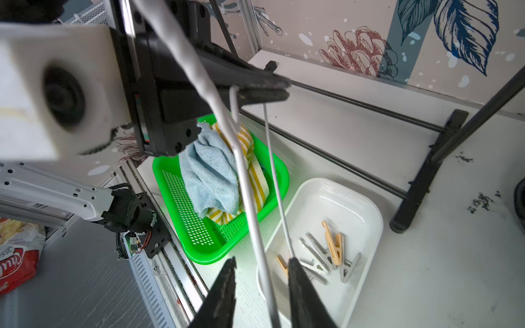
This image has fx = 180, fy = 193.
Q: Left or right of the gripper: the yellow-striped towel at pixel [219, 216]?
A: Left
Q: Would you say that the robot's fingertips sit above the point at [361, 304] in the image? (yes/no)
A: Yes
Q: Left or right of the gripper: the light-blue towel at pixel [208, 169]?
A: Left
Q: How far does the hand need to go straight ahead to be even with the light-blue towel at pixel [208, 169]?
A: 12.1 in
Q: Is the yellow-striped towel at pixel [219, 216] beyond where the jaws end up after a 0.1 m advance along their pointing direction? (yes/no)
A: Yes
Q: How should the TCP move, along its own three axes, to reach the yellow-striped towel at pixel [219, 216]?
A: Left 4.1 in, down 8.8 in, forward 11.1 in
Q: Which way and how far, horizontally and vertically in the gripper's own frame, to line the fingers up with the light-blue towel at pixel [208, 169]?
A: Left 4.8 in, down 4.5 in
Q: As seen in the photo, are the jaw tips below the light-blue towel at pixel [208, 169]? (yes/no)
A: Yes
